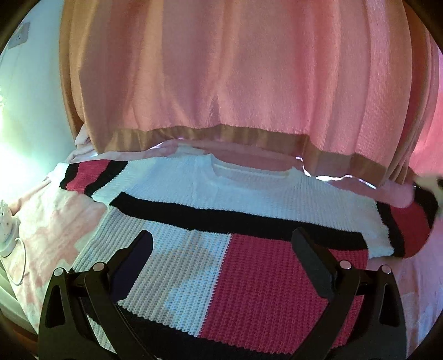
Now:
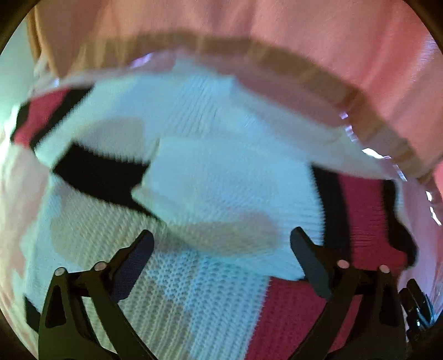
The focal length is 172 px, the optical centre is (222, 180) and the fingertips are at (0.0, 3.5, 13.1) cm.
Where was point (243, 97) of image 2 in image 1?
[217, 168]
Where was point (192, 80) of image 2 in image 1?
[187, 160]
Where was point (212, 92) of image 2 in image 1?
[199, 166]
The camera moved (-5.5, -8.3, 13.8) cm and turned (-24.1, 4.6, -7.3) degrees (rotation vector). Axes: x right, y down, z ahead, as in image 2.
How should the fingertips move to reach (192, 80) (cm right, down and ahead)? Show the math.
Match in image 1: (187, 160)
Lens distortion: too large to triangulate
Estimated depth ≈ 19.3 cm
Right of the camera ≈ -3.9 cm
Down from the camera ≈ -13.1 cm
From the fingertips = (right, down, depth) - fingertips = (-3.9, -13.1, 19.3) - (0.0, 3.5, 13.1) = (-3.9, -16.6, 6.2) cm
Would closing now pinch that exact spot? no
